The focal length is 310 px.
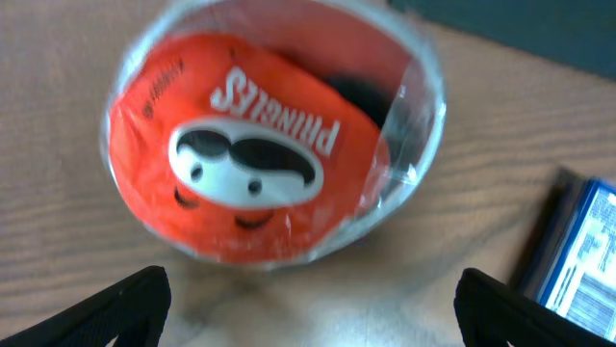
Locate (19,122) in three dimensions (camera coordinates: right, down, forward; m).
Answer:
(-0.156, -0.027, 0.166)

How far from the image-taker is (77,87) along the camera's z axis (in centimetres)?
17.1

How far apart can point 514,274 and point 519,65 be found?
0.119 m

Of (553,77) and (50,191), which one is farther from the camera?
(553,77)

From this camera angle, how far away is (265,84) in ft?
0.241

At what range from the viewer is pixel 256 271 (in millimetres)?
155

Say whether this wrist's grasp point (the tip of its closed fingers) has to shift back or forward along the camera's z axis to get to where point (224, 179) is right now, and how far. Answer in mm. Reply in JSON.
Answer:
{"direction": "back", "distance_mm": 26}

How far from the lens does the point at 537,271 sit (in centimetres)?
14.8

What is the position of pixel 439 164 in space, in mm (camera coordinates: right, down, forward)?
(70, -5, 169)

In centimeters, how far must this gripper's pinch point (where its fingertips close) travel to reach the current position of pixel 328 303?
6.6

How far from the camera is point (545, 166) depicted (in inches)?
6.71

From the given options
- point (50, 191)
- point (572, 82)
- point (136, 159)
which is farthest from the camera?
point (572, 82)

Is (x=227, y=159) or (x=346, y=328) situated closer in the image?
(x=227, y=159)

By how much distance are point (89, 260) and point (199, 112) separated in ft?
0.428

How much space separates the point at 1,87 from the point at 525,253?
0.964 feet

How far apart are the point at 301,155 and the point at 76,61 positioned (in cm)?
17.5

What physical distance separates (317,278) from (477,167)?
0.343ft

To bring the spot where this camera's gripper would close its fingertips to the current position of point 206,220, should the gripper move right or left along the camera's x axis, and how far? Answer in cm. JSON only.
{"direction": "left", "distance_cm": 2.2}

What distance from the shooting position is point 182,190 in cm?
6.8

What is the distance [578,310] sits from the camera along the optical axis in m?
0.134

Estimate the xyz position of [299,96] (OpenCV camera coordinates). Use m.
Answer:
(-0.003, -0.018, 0.073)

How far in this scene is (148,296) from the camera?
86 millimetres

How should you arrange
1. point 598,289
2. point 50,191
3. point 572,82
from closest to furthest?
point 598,289, point 50,191, point 572,82

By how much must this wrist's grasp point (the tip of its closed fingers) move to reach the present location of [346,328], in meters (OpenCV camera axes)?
(0.019, 0.041, 0.056)

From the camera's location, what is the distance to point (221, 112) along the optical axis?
0.236 ft

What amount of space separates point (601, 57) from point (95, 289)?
11.82 inches

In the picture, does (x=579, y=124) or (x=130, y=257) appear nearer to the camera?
(x=130, y=257)
